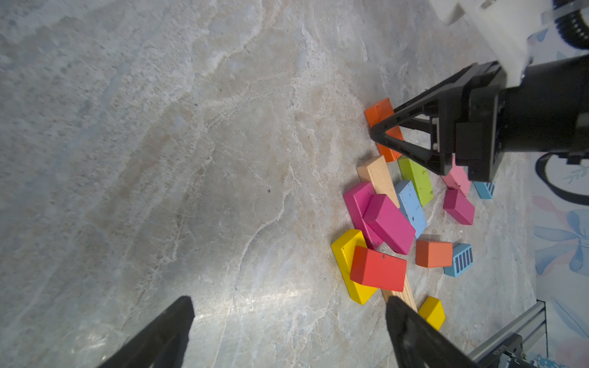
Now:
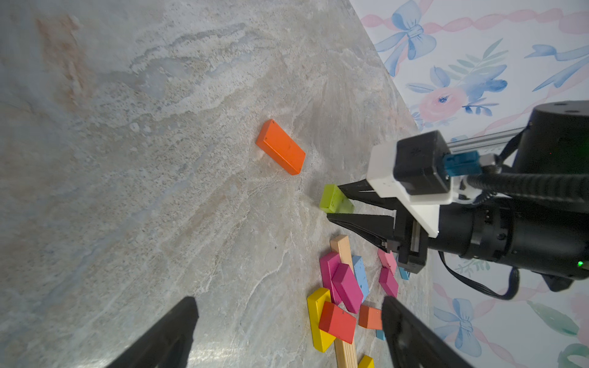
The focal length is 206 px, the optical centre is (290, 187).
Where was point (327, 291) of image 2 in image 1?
[357, 233]
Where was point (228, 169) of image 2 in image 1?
[163, 96]
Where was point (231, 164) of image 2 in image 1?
[166, 87]
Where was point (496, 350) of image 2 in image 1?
out of view
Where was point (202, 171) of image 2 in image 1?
[120, 106]
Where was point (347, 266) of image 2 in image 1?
[384, 197]
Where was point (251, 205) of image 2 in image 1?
[215, 140]
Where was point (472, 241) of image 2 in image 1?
moved
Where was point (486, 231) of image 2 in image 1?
out of view
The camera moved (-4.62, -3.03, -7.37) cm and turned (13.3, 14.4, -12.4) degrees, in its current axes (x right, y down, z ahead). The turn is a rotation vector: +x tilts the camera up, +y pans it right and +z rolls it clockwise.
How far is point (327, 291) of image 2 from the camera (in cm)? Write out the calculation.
Same point in image 1: (357, 233)
Lens distortion: small, but non-square pixels can throw off triangulation
Depth ≈ 26.4 cm
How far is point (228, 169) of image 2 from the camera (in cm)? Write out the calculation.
Same point in image 1: (163, 96)
Lens distortion: small
Corrected for the turn = (163, 96) rotated by (-13.3, -14.4, 12.4) degrees = (117, 104)
Disparity in x = 117 − 228 = -111 px
Pixels from centre = 117 − 290 = -173 px
Depth = (focal length × move right − pixels from centre × move ahead) / disparity = (206 × (-4.62) − (-173) × (-7.37)) / (-111) = (-951.72 − 1275.01) / (-111) = -2226.73 / (-111) = 20.1 cm
